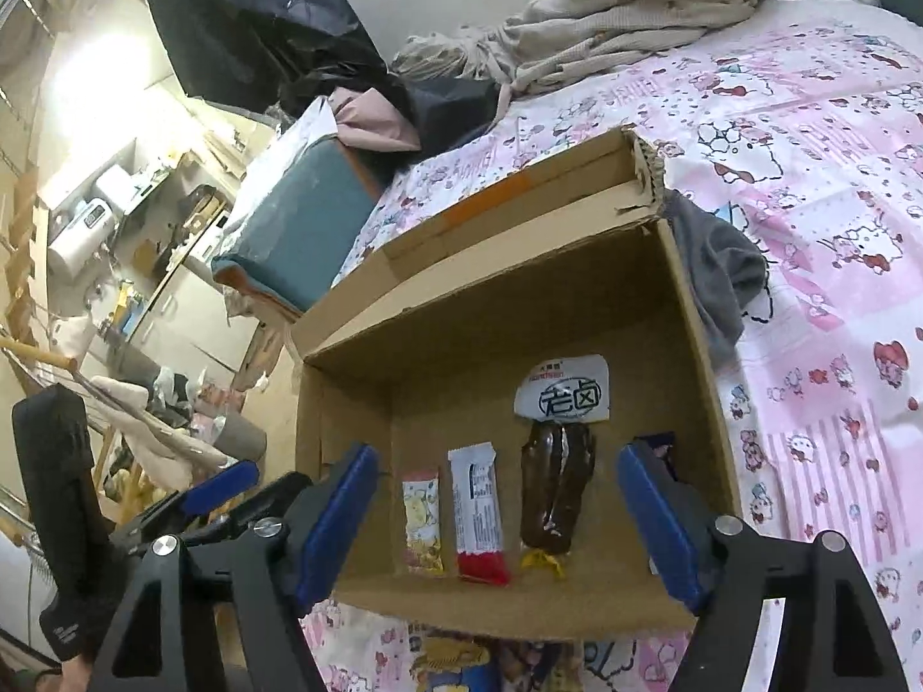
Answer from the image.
Determine whether the white packet @ (569, 390) is wider than 11cm.

nope

Say the depth of the grey cloth @ (725, 265). Give it in centimeters.

25.2cm

